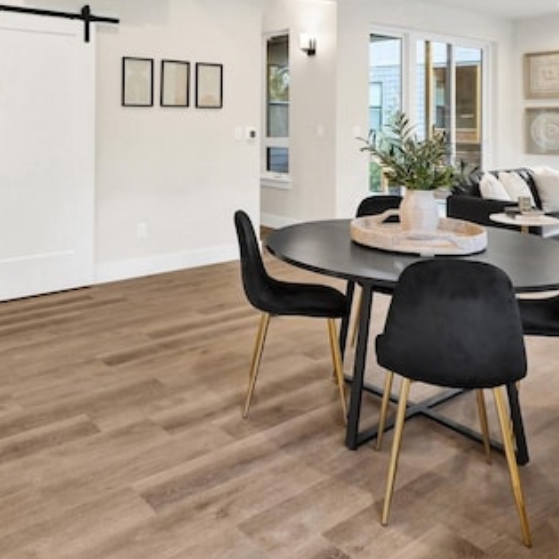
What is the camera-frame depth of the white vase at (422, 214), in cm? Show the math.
Opposite edges: (419, 189), (419, 233)
Actual size parallel to the image plane ~ 17.6 cm
Apparent size = 233 - 189 = 44 px
Focal length ~ 640 px
Depth = focal length * actual size / apparent size = 640 * 17.6 / 44 = 256.0 cm
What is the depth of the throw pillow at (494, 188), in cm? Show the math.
Opposite edges: (482, 173), (514, 201)
Actual size parallel to the image plane ~ 38.9 cm
Apparent size = sqrt((514 - 482)**2 + (201 - 173)**2) = 43 px
Depth = focal length * actual size / apparent size = 640 * 38.9 / 43 = 579.0 cm
